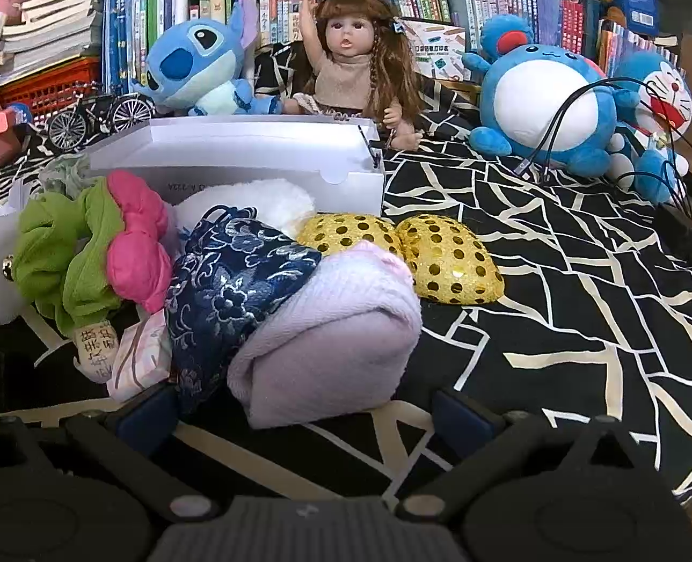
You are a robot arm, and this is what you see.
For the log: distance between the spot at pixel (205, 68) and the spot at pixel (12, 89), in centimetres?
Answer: about 39.0 cm
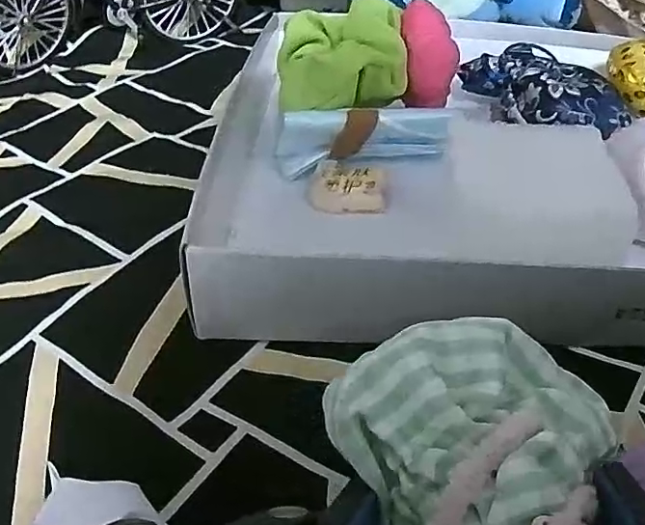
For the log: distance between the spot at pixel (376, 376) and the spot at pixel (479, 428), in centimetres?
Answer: about 2.3 cm
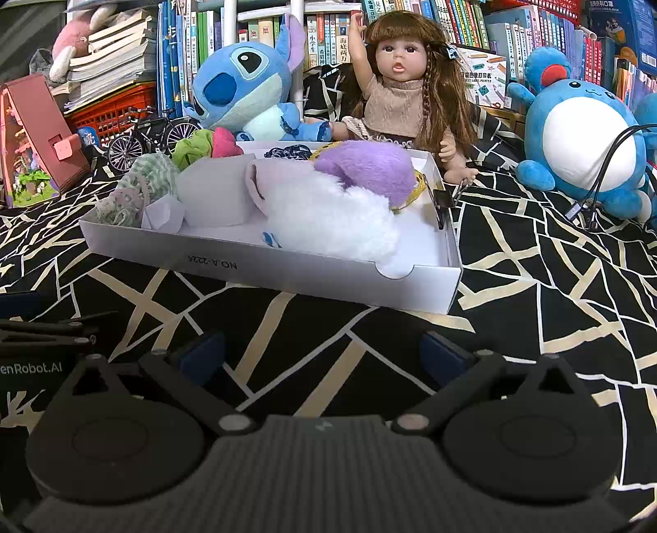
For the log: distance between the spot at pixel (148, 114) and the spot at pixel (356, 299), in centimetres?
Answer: about 48.2 cm
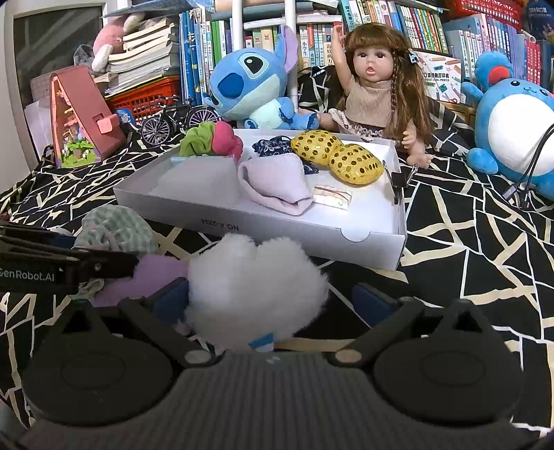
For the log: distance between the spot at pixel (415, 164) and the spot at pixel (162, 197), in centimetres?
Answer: about 33.0 cm
